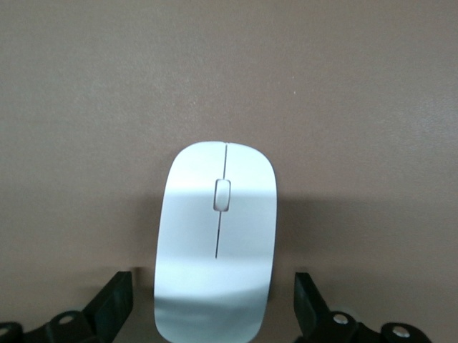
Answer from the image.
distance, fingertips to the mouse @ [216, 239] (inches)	1.5
